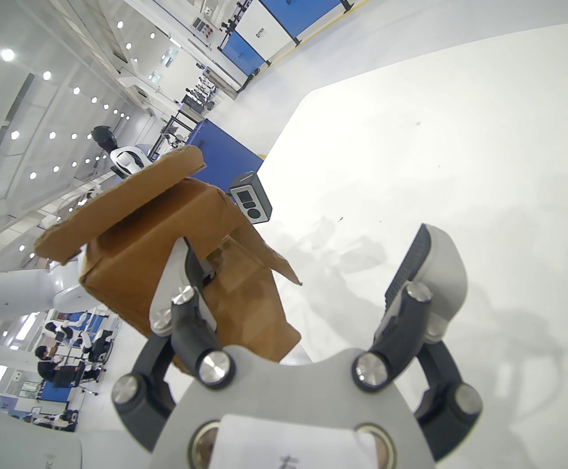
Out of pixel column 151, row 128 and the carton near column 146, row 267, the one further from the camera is pixel column 151, row 128.
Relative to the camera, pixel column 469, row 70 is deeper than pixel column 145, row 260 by 22.5 cm.
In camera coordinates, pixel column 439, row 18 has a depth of 147.0 cm.
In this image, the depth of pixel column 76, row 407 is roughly 360.0 cm.
